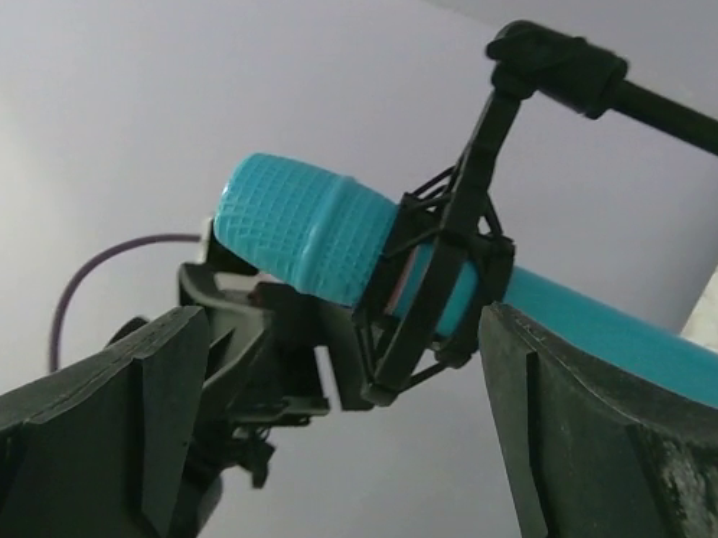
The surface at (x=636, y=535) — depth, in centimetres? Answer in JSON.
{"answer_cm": 7}
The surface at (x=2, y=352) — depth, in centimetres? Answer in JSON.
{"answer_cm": 69}
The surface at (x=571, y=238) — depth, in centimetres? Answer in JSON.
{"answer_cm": 60}
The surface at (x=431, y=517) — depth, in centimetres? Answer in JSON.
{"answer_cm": 66}
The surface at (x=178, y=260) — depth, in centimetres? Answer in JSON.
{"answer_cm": 65}
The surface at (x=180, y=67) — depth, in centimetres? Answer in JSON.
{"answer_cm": 62}
